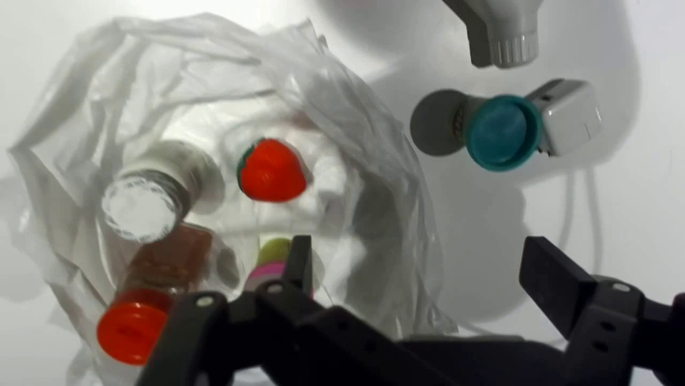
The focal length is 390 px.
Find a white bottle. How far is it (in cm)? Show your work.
Position in the image: (153, 192)
Endpoints: (126, 165), (186, 213)
Size in the image = √((186 - 126)² + (213 - 165)²) = 77 px
Real size ≈ 4.4 cm
Depth = focal length · real size / size in the image = 390 · 4.4 / 77 = 22.3 cm
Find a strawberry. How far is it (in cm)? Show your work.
Position in the image: (272, 181)
Endpoints: (258, 141), (279, 202)
Size in the image = √((279 - 258)² + (202 - 141)²) = 65 px
Real size ≈ 4.6 cm
Depth = focal length · real size / size in the image = 390 · 4.6 / 65 = 27.6 cm
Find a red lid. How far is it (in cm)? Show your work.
Position in the image: (134, 318)
Endpoints: (114, 358), (147, 289)
Size in the image = √((147 - 114)² + (358 - 289)²) = 76 px
Real size ≈ 4.3 cm
Depth = focal length · real size / size in the image = 390 · 4.3 / 76 = 22.1 cm
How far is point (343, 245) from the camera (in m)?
0.33
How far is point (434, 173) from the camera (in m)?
0.33
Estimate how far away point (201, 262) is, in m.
0.28
